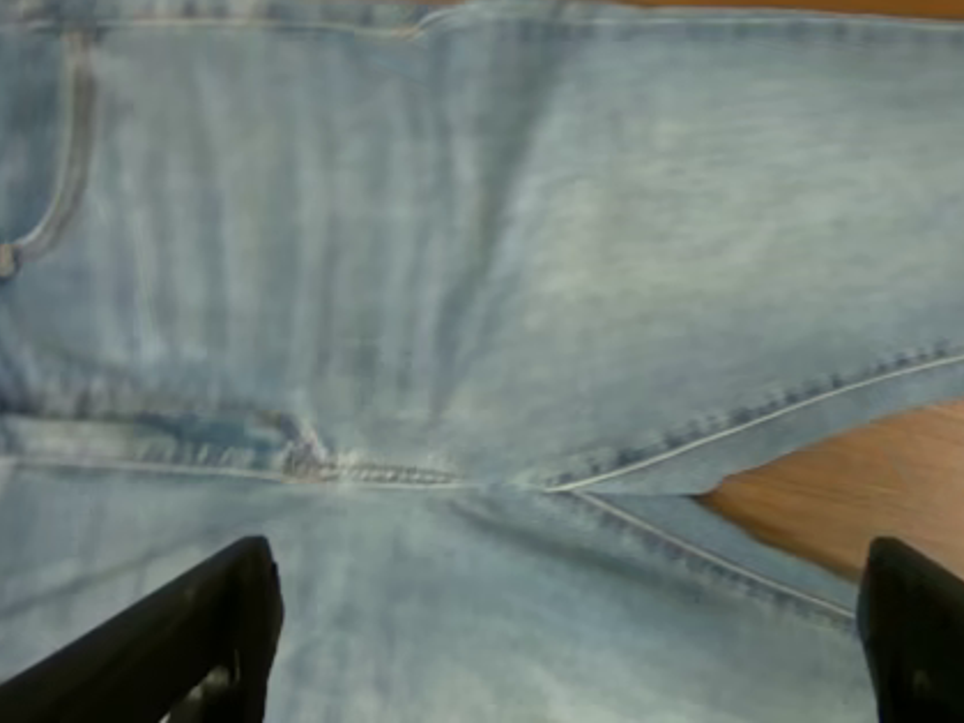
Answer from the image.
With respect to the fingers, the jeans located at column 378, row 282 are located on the left.
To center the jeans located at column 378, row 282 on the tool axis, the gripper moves 0.09 m to the left and 0.07 m down.
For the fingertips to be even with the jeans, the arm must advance 0.25 m.
